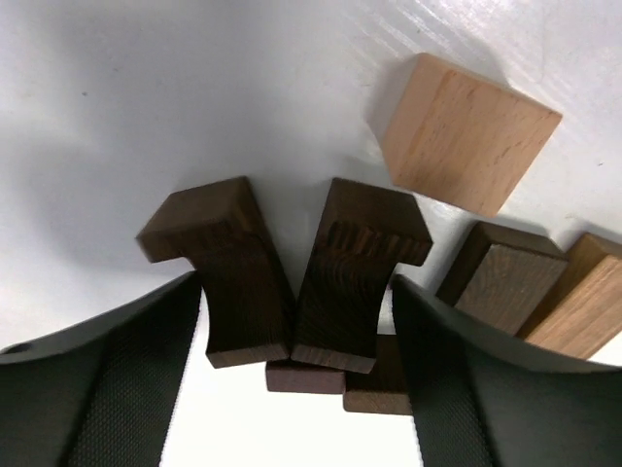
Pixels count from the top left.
Input: Want the dark block near (x=505, y=278) closer to the image centre? Push it from which side, left or right?
Output: Right
Input: If a robot cleared objects in order of distance from the camera, nearest first, would the dark block near (x=505, y=278) be cleared before the light tan block near (x=466, y=131)?
Output: No
Input: Suppose the arm on whichever side of the frame is closer handles the dark block near (x=505, y=278). Is that the right-side arm?
Output: Yes
Input: To bring the light tan block near (x=466, y=131) to the middle of the view, should the image content be dragged right or left?
Output: Left
Input: If you convert top-origin pixel y to y-up coordinates using y' = height - y, which has the smaller y', the dark block near (x=505, y=278) or the light tan block near (x=466, y=131)?
Output: The dark block
